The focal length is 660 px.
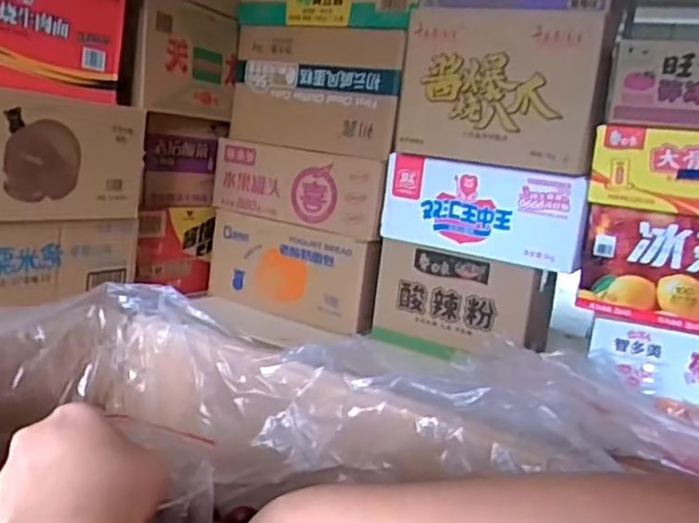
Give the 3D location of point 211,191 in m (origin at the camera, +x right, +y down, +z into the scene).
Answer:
(-0.361, -0.182, 1.724)

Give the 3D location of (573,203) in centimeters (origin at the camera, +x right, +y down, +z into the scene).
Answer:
(43.7, -11.3, 128.8)

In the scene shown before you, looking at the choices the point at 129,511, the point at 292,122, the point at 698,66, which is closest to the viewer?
the point at 129,511

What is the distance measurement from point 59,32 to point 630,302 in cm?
119.7

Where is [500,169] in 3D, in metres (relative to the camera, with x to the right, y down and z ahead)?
(0.307, -0.186, 1.336)

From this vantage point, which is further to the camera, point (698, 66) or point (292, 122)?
point (292, 122)

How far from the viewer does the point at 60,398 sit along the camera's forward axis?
624mm

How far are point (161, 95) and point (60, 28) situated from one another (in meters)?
0.304

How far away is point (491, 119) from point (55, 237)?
876 millimetres

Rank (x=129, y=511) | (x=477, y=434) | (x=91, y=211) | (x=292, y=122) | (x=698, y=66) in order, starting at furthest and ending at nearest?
1. (x=292, y=122)
2. (x=91, y=211)
3. (x=698, y=66)
4. (x=477, y=434)
5. (x=129, y=511)

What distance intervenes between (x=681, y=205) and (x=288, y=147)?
0.889 meters

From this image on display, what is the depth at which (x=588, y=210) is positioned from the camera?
4.307 feet

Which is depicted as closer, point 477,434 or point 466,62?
point 477,434

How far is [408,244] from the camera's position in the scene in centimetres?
149.5

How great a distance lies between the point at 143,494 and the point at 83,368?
15.07 inches

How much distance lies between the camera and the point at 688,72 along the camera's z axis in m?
1.185

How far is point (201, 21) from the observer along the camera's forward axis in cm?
156.8

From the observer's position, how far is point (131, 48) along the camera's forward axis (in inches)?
54.29

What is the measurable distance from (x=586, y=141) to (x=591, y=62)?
144 millimetres

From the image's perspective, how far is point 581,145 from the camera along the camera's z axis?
4.068 feet

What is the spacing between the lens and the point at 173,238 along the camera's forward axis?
1.625 metres

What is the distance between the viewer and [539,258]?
4.402 ft

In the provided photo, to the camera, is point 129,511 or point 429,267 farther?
point 429,267
